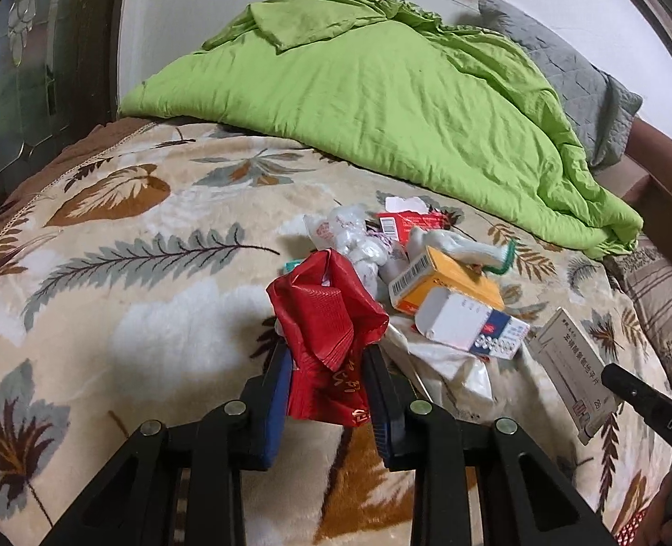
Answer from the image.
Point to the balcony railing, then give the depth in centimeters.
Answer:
I can't find the balcony railing in this picture.
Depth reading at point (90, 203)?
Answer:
23.4 cm.
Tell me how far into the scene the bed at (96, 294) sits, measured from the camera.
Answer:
17.0 cm.
